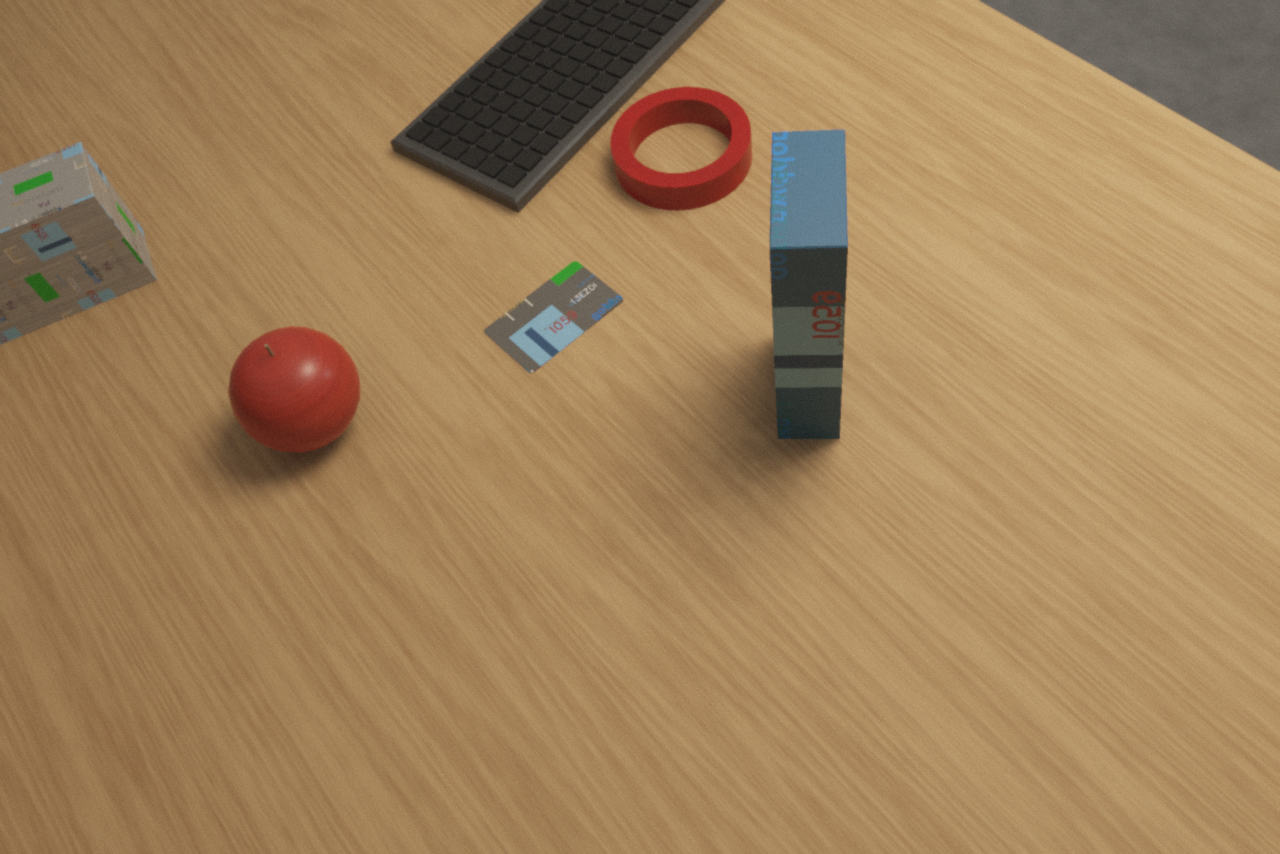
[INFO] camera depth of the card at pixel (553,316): 792 mm
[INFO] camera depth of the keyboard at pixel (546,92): 892 mm
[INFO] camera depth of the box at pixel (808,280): 585 mm
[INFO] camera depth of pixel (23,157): 954 mm
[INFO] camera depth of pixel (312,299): 829 mm
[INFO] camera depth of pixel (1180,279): 744 mm
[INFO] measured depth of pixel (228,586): 710 mm
